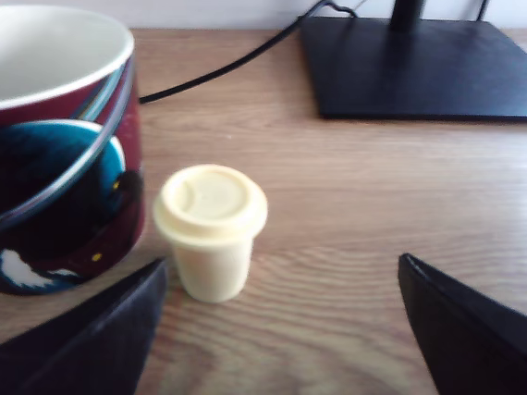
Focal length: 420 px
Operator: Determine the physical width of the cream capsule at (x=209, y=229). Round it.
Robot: Close to 3 cm.
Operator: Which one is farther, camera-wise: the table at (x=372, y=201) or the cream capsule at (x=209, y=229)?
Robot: Probably the table.
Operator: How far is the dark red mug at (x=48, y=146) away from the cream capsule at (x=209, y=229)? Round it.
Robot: Close to 5 cm.
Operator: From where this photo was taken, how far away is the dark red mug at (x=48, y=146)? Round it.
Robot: 12 cm, roughly.
